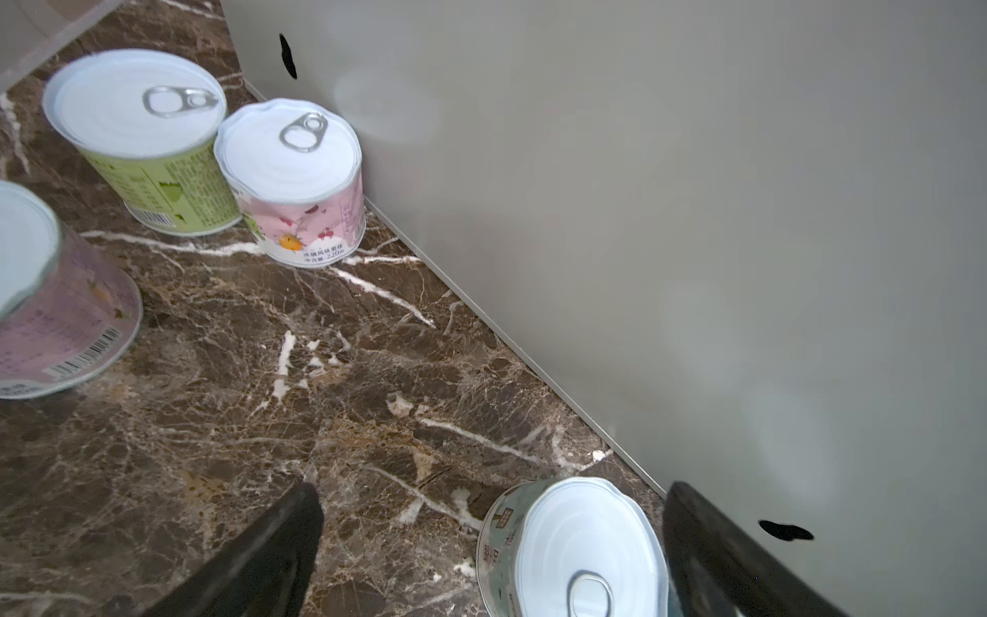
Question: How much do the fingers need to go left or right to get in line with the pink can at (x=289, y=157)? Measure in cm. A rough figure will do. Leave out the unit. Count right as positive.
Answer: -11

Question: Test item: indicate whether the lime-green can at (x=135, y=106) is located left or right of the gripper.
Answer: left

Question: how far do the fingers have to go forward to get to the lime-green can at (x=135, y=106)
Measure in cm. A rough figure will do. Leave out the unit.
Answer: 15

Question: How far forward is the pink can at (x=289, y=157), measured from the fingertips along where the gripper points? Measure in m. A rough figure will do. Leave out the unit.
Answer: 0.15

